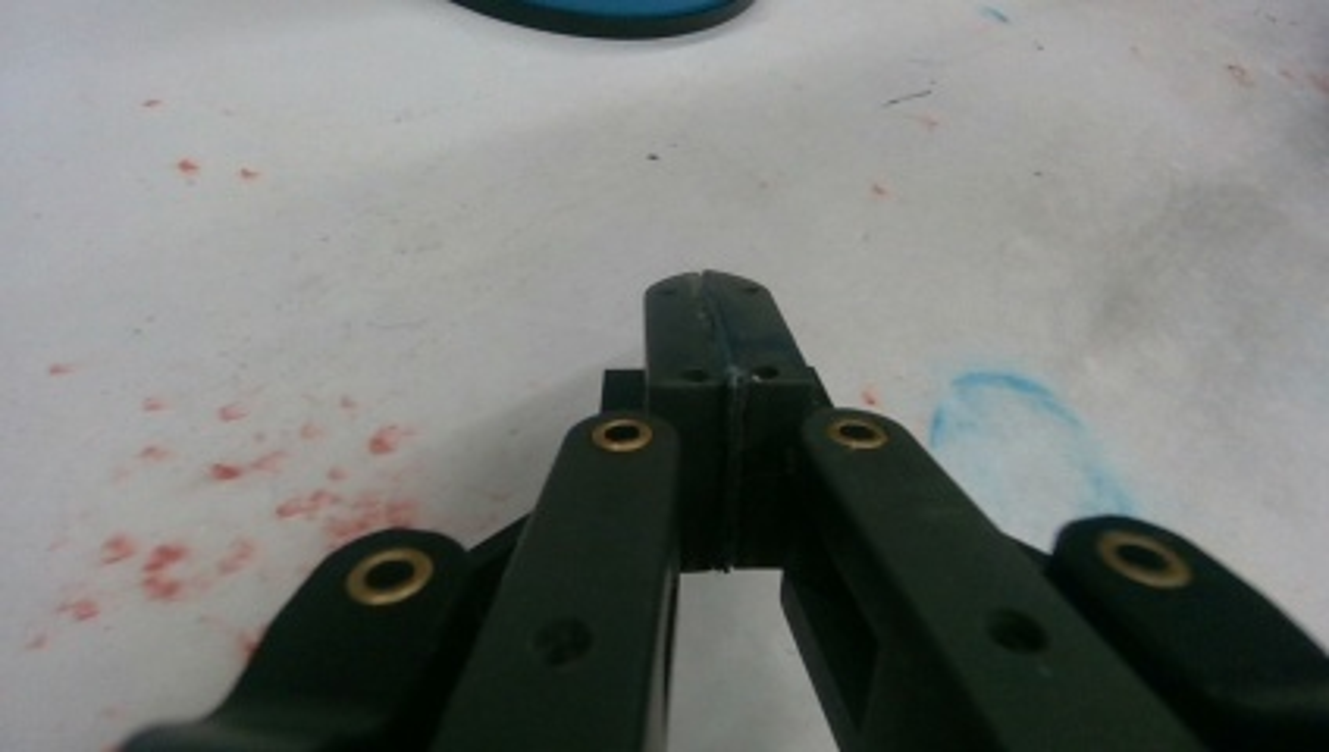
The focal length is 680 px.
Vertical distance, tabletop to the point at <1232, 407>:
0.000 m.
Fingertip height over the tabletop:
0.032 m.
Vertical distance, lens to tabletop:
0.117 m.
